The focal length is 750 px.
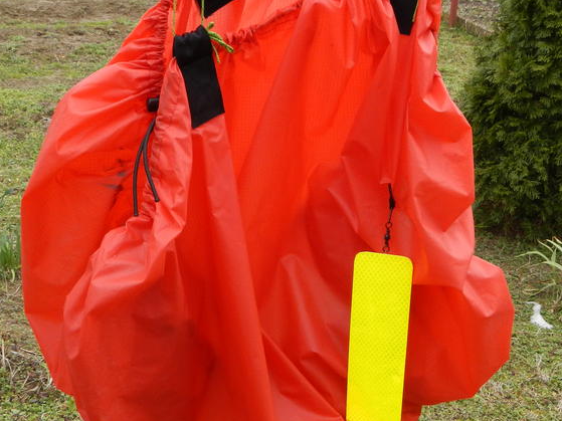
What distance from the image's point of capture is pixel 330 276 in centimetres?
145

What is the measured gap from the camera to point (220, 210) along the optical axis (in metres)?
1.21

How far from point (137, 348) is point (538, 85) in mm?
2743

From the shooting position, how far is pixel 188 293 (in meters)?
1.26

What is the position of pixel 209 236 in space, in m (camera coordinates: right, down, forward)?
(-0.12, 0.04, 1.23)

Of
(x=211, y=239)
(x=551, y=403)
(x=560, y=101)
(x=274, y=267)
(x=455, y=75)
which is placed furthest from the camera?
(x=455, y=75)

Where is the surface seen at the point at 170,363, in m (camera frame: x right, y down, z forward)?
(-0.18, 0.24, 1.19)

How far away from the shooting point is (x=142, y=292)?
1.11 meters

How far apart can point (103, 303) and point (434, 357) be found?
0.66 metres

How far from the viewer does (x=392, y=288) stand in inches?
50.7

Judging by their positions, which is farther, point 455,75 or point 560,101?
point 455,75

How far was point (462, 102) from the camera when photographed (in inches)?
147

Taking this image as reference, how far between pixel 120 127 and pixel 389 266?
51cm

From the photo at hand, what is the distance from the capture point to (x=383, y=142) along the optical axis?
142 centimetres

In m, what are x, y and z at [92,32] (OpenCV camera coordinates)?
(-1.84, -1.74, 7.19)

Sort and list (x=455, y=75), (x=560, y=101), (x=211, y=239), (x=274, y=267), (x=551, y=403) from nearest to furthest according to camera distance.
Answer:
1. (x=211, y=239)
2. (x=274, y=267)
3. (x=551, y=403)
4. (x=560, y=101)
5. (x=455, y=75)

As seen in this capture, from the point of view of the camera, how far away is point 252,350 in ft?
4.03

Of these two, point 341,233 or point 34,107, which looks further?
point 34,107

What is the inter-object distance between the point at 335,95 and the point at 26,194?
59 centimetres

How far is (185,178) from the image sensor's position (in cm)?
115

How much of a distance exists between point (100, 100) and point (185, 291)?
355 mm

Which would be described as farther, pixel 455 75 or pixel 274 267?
pixel 455 75

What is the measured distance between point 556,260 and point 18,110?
141 inches
